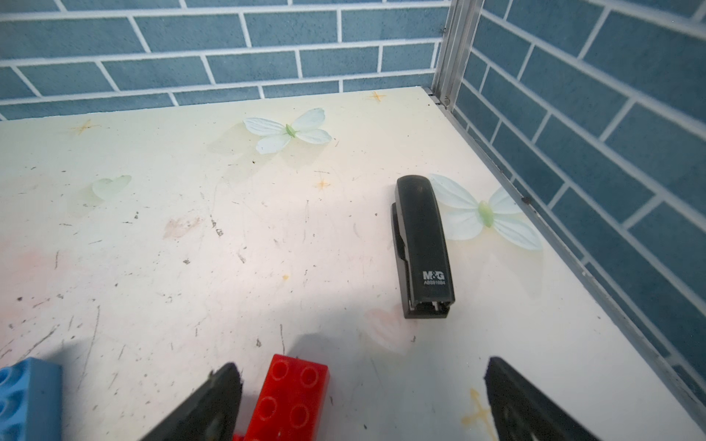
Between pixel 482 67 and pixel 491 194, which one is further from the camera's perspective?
pixel 482 67

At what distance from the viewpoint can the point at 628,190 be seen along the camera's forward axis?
214 millimetres

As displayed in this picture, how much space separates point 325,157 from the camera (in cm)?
28.4

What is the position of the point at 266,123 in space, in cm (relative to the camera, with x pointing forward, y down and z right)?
(33.0, -12.8, -11.9)

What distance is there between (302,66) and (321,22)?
0.060 metres

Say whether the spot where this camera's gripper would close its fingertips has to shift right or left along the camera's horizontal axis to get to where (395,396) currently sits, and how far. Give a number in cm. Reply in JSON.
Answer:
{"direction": "right", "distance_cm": 2.2}

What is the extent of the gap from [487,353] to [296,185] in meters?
0.208

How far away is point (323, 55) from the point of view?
1.202ft

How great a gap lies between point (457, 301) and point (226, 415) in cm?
15.1

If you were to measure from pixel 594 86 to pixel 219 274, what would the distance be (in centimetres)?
35.9

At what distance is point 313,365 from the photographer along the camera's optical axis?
5.31 inches

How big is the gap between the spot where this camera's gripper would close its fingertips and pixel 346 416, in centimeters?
6.3

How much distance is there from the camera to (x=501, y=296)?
0.183 m

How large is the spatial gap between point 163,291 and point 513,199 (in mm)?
318

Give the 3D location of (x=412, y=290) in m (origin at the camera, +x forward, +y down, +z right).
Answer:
(0.155, 0.037, 0.036)

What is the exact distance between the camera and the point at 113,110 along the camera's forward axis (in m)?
0.368

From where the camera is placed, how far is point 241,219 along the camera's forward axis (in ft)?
0.736

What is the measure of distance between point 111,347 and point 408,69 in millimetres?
460

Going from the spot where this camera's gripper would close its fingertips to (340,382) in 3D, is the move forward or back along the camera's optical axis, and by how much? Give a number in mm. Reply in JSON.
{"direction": "forward", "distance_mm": 51}

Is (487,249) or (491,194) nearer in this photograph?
(487,249)

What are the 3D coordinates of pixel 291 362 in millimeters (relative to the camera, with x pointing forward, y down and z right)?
(135, 69, -35)

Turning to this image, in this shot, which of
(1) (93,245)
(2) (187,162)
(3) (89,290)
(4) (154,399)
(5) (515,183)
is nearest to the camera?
(4) (154,399)

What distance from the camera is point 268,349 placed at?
0.515 ft

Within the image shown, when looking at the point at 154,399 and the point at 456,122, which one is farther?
the point at 456,122

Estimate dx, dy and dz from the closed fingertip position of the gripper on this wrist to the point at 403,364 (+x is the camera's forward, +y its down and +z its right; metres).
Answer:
(0.058, 0.028, 0.029)

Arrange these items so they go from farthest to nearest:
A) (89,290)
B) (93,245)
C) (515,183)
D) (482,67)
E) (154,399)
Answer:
(482,67) → (515,183) → (93,245) → (89,290) → (154,399)

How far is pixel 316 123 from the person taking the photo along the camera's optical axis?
332mm
